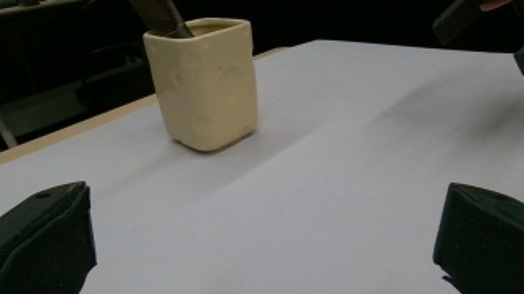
The real-world width of the cream square cup is close to 99 mm.
The direct distance between the dark wide-toothed comb @ 172,26 and the cream square cup @ 202,63 works out to 50 mm.
